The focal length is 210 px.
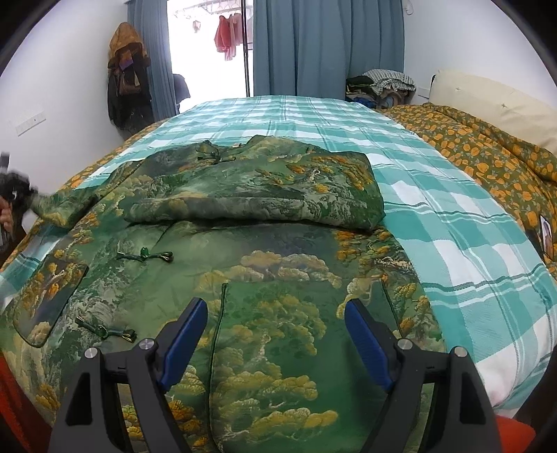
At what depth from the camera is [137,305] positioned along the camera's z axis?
0.514ft

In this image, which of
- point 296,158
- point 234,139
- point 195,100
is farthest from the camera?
point 195,100

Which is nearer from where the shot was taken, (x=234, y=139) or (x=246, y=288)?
(x=246, y=288)

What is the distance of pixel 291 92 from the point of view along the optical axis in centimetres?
193.8

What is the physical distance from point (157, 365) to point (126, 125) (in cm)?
266.6

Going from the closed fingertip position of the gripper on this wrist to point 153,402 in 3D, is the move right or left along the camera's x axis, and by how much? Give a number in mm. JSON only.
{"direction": "left", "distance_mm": 38}

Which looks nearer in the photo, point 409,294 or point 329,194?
point 409,294

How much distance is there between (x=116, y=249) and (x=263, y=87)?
237.5 centimetres

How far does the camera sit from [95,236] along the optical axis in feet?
0.792

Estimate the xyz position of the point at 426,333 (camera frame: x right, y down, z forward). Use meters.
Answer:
(0.118, 0.072, 0.124)

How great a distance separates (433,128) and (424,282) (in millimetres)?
996

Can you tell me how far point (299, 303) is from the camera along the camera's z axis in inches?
6.48

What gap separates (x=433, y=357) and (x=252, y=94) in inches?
102.57

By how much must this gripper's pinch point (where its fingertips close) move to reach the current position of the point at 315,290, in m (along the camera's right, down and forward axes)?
(0.033, 0.005, 0.044)

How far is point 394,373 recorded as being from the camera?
2.37 inches

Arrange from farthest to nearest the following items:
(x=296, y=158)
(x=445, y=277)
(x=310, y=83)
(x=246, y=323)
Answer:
(x=310, y=83) → (x=296, y=158) → (x=445, y=277) → (x=246, y=323)

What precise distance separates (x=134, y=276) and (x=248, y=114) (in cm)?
96.0

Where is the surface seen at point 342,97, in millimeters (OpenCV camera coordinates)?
(714, -1530, 1825)

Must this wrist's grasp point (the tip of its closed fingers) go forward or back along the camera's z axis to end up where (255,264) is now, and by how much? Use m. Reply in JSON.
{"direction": "forward", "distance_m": 0.067}

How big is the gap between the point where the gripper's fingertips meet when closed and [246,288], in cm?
5.4

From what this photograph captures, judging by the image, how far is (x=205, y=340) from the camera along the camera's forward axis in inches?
5.59

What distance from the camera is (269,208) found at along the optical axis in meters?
0.239

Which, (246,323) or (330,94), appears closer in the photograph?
(246,323)

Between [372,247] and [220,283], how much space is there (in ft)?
0.530

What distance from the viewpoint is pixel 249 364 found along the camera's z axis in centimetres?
12.9

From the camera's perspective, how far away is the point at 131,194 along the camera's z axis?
32.3 centimetres

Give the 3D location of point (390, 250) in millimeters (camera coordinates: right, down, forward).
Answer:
(126, 10, 210)
